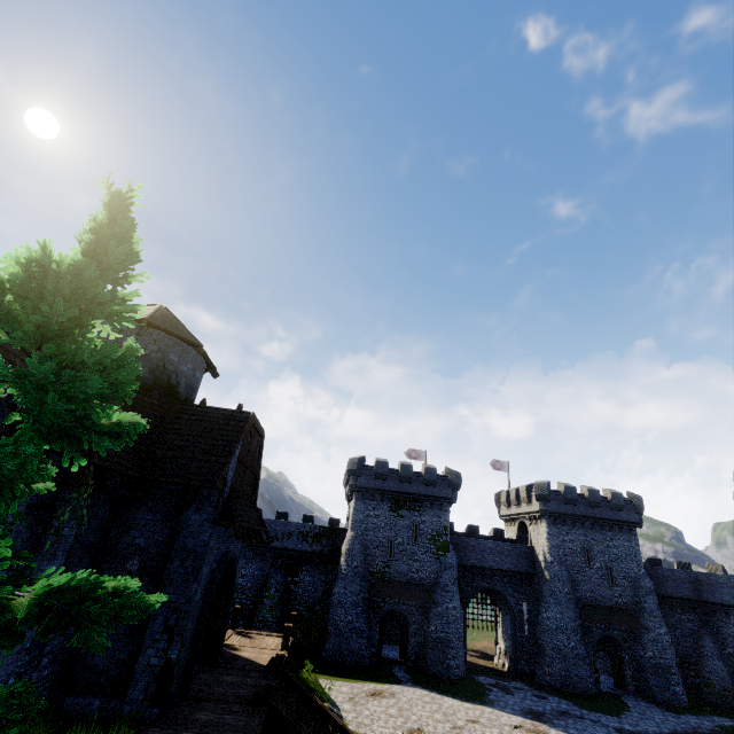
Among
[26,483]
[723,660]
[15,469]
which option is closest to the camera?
[15,469]

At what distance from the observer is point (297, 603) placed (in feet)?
116

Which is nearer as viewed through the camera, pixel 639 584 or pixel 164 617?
pixel 164 617

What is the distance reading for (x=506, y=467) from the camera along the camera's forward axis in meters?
48.8

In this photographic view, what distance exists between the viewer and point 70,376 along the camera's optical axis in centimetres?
394

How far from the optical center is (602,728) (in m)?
23.8

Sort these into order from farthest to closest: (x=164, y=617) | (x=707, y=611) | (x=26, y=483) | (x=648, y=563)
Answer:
(x=648, y=563)
(x=707, y=611)
(x=164, y=617)
(x=26, y=483)

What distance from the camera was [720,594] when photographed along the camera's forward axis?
117 feet

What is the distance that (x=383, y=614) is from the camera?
3284cm

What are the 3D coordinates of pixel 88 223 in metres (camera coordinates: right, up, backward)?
(-4.28, 2.22, -5.65)

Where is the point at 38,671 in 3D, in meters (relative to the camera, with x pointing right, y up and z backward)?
(-7.98, -7.40, -8.91)

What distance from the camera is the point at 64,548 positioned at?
9.29 metres

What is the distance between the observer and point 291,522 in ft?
124

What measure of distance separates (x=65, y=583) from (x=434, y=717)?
27.2 meters

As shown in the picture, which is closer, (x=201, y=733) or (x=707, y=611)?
(x=201, y=733)

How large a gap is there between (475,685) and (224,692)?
26.9m

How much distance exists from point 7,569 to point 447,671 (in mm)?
37168

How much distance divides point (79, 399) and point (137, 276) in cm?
221

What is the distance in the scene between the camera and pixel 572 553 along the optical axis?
36625 mm

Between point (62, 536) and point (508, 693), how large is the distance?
34357 millimetres

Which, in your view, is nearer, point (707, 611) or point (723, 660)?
point (723, 660)

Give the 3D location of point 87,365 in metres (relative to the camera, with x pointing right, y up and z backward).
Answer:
(-3.09, 0.02, -4.06)

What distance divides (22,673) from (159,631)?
2.87 meters
